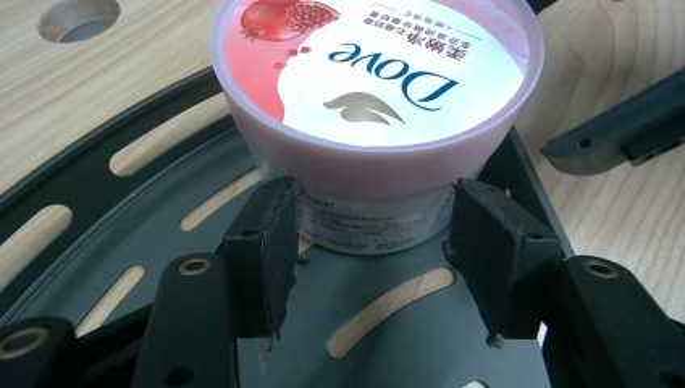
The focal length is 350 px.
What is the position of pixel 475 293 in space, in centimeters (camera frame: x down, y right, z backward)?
(2.5, 3.4, -8.9)

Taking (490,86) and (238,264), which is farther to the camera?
(490,86)

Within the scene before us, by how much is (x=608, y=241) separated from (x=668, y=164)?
58mm

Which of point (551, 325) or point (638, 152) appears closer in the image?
point (551, 325)

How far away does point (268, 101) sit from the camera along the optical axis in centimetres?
9.0

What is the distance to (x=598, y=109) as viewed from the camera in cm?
18.2

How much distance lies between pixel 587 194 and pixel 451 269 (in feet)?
0.25

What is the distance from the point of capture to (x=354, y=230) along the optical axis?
0.12 m

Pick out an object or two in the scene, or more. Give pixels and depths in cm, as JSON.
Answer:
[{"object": "dark slotted metal plate", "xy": [152, 186], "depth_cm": 15.4}, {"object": "tub", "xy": [375, 104], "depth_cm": 8.9}]

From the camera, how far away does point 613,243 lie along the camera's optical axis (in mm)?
145

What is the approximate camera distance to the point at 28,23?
8.73 inches

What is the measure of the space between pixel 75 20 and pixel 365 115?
0.25m

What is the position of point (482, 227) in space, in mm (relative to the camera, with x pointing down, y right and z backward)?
(8, 34, -83)

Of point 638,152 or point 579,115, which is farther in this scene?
point 579,115

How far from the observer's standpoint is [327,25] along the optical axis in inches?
4.07

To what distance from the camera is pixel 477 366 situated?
0.12 meters

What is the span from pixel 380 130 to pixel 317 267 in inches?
2.85

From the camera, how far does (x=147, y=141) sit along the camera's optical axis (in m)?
0.16
